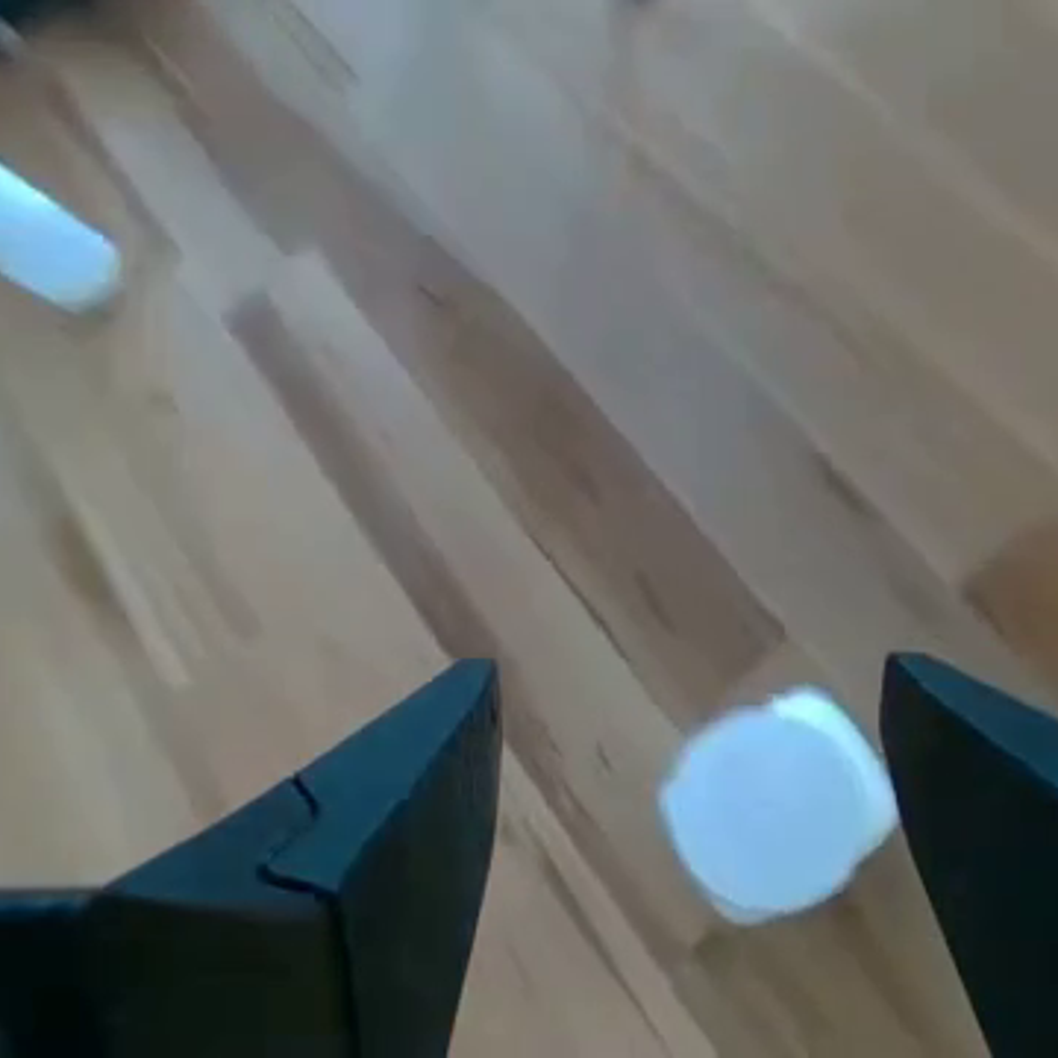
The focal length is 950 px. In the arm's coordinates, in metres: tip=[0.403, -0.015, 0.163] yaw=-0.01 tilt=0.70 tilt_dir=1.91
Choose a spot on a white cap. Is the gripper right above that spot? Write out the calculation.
White cap: pixel (777, 792)
Going straight down, the gripper lands at: (795, 745)
Error right in the picture ~ -0.004 m
Error up in the picture ~ -0.009 m
Picture right, in the arm's axes = (cos(yaw), sin(yaw)) = (cos(-0.01), sin(-0.01)) = (1.000, -0.010)
Picture up, in the arm's axes = (-sin(yaw), cos(yaw)) = (0.010, 1.000)
Move = error right * picture right + error up * picture up = -0.004 * (1.000, -0.010) + (-0.009) * (0.010, 1.000) = (-0.004, -0.009) m
Goal = tip + move = (0.403, -0.015) + (-0.004, -0.009) = (0.399, -0.024) m
Length of the move = sqrt((-0.004)**2 + (-0.009)**2) = 0.010 m
Lined up (within 0.02 m)? 0.010 < 0.02, so yes
